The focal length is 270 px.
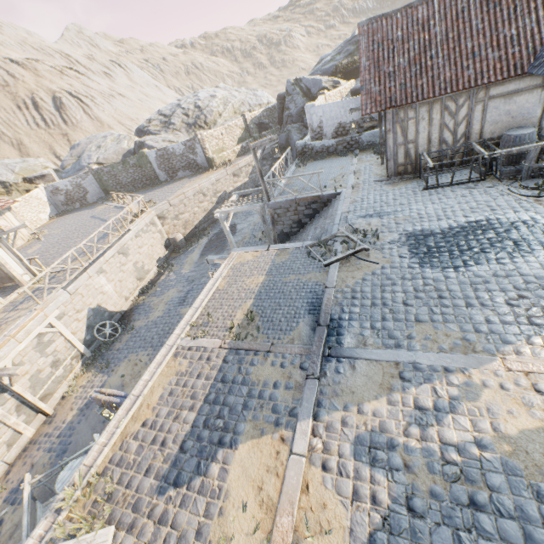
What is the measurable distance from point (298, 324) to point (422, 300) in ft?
10.0

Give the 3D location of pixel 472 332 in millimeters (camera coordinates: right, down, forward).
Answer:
(4071, 1236, 5531)

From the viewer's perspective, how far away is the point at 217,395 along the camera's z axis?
6.03 metres

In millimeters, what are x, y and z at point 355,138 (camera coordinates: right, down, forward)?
(5334, -8475, 17328)

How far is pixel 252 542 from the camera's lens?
3920 millimetres

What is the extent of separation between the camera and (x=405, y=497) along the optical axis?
385 cm

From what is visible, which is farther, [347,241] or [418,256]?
[347,241]

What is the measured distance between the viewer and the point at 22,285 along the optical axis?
14.5 meters

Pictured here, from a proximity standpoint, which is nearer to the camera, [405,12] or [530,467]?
[530,467]

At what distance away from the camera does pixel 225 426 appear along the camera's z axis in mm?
5414

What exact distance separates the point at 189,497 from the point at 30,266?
16.1 m

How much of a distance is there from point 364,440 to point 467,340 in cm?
291

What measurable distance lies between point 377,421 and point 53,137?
201 ft

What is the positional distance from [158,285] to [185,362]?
11.9 m

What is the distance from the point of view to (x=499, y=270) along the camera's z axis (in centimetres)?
661

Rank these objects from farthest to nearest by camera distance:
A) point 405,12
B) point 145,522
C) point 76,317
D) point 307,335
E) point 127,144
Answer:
point 127,144 → point 76,317 → point 405,12 → point 307,335 → point 145,522

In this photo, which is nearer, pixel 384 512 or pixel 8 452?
pixel 384 512

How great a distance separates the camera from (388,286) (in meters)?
7.23

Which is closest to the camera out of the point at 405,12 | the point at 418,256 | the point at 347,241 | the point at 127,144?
the point at 418,256

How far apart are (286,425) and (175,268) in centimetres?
1582

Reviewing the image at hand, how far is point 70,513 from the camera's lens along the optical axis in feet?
15.3

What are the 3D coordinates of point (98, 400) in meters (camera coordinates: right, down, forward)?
(-4.65, 3.44, 7.27)

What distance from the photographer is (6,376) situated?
10.3 metres
